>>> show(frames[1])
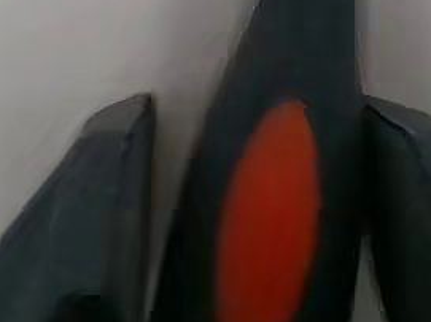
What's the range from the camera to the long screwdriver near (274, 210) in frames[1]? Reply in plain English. 8 centimeters.
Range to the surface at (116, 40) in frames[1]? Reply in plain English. 10 centimeters from the camera.
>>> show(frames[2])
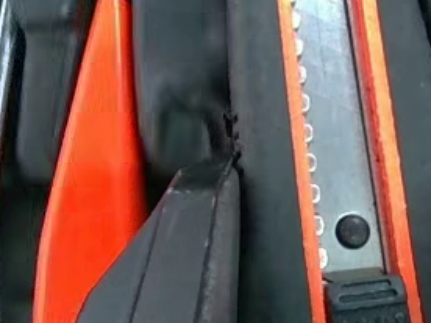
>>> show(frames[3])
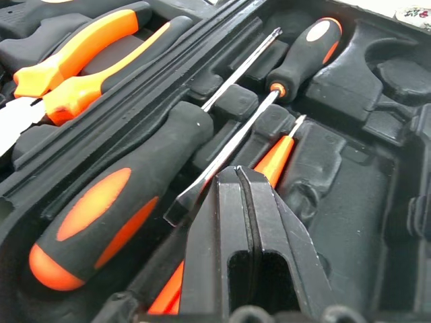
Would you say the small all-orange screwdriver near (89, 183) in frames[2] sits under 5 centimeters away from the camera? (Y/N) N
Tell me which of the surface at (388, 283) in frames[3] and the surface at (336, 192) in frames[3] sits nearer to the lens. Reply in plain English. It looks like the surface at (388, 283) in frames[3] is nearer.
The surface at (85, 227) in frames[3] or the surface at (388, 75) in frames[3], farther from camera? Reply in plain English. That's the surface at (388, 75) in frames[3].
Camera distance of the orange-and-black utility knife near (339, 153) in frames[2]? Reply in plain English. It's about 9 centimeters away.
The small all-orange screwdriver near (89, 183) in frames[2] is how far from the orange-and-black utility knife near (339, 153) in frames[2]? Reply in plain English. Best guess: 4 centimeters.
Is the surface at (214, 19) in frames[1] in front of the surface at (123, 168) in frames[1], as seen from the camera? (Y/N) N
